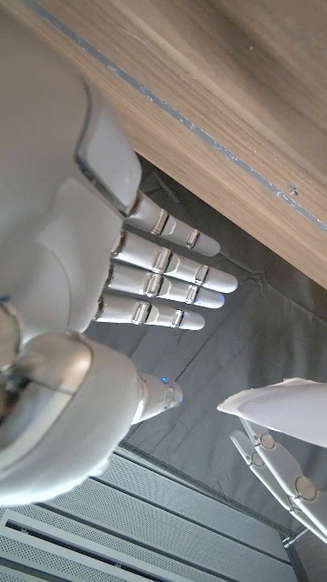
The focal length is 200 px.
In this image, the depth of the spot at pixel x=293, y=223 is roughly 35 centimeters.
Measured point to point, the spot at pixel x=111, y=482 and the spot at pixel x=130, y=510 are 18 centimeters apart.
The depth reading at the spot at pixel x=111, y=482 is 120 centimeters.
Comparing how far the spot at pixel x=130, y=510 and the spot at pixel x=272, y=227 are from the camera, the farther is the spot at pixel x=130, y=510.
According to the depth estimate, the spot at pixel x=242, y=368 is 68 centimeters from the camera.
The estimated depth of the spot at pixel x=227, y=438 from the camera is 74 centimeters.
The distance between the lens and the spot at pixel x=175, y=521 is 127 centimeters.
